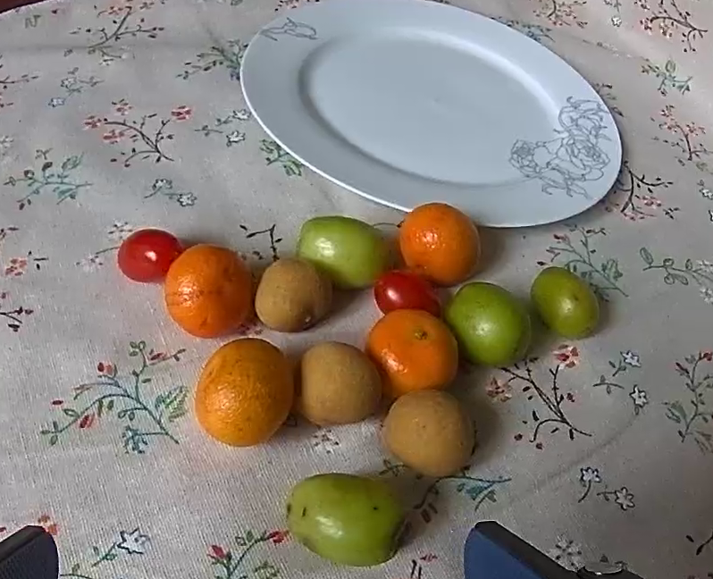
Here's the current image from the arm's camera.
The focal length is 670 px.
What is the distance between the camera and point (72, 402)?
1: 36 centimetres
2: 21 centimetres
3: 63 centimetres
2
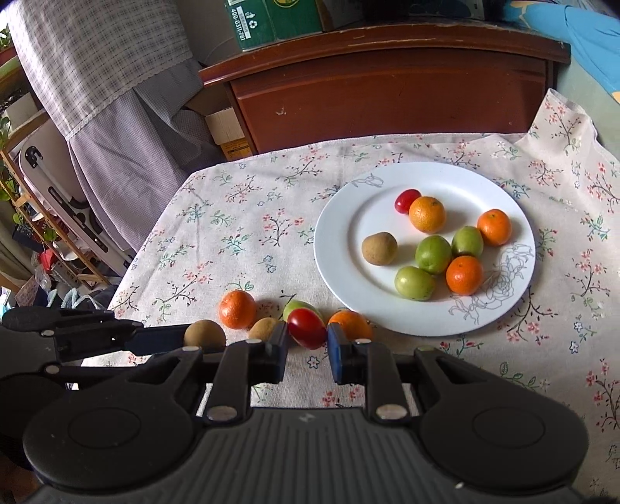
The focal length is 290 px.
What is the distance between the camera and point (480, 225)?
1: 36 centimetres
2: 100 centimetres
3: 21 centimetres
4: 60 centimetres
3
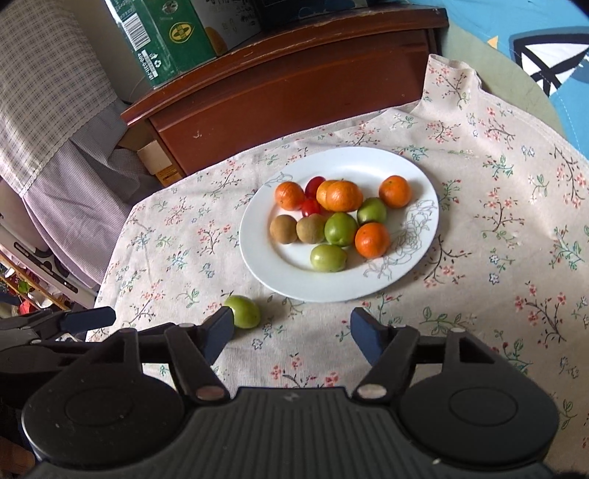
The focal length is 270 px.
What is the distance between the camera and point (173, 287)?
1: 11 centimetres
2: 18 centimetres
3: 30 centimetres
3
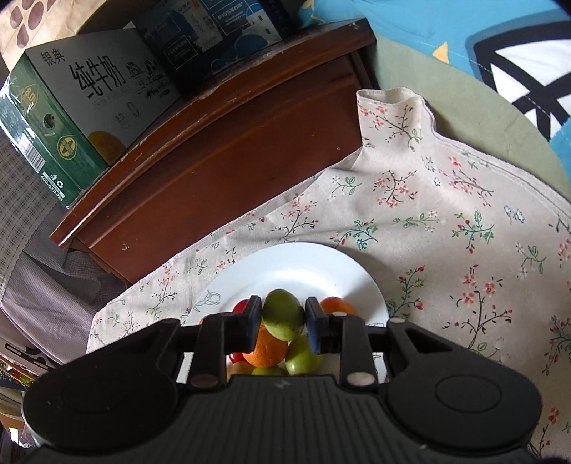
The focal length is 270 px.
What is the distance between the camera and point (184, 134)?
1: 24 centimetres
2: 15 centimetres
1
